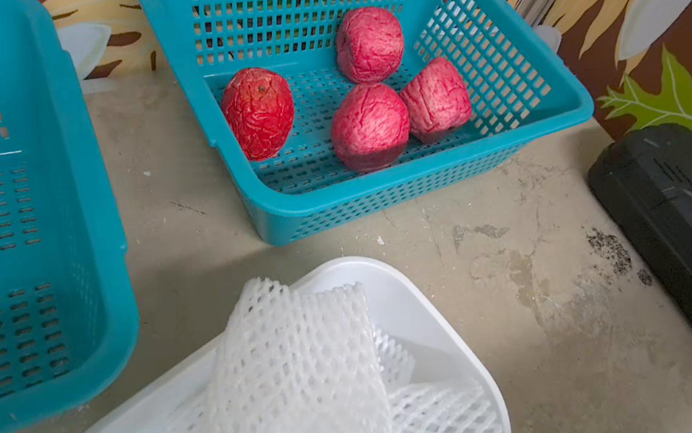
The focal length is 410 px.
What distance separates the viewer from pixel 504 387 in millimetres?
337

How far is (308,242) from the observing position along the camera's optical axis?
358 millimetres

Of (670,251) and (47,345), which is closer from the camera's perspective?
(47,345)

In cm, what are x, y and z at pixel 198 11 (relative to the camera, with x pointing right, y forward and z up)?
(-13.5, 39.1, 17.1)

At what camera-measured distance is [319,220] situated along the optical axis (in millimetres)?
319

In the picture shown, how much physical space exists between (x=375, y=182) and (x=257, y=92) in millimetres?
138

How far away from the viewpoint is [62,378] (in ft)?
0.521

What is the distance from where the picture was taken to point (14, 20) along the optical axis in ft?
0.889

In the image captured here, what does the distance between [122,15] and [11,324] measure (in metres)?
0.276

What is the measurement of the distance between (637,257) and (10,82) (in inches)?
23.94

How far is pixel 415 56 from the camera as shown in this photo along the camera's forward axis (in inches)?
21.37

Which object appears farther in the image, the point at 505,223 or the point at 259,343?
the point at 505,223

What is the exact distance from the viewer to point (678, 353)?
0.416m

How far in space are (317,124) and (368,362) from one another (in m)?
0.283

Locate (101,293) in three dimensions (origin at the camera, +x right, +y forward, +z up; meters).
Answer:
(-0.114, 0.184, -0.034)

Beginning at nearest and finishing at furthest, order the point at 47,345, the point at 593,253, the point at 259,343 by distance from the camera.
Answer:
the point at 259,343
the point at 47,345
the point at 593,253

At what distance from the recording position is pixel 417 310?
11.15 inches

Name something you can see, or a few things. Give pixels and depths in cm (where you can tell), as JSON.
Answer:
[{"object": "white tray", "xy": [385, 285], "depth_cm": 29.1}, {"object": "foam nets", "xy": [290, 413]}]
